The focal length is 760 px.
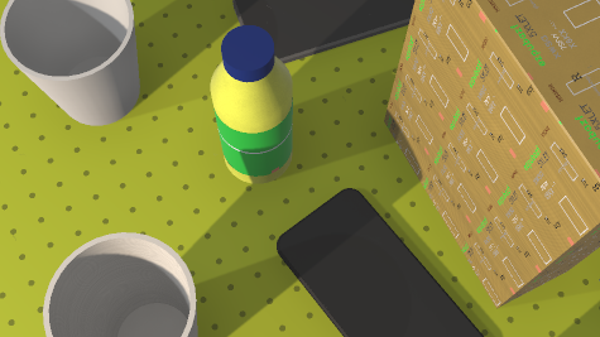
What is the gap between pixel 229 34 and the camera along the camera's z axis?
430mm

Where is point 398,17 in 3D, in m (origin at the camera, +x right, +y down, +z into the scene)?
(0.078, -0.120, 0.599)

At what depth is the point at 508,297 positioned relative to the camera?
490 mm

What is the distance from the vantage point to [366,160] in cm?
56.1

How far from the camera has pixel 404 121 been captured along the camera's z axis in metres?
0.530

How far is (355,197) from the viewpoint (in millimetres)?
541

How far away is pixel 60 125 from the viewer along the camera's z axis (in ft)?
1.868

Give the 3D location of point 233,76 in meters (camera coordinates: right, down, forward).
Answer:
(-0.038, -0.053, 0.432)

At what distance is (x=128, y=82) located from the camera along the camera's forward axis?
0.533 metres

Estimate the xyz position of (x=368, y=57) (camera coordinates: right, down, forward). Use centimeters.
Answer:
(5.3, -8.7, 59.5)

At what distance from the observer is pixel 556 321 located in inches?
20.37

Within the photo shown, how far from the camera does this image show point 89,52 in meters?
0.581
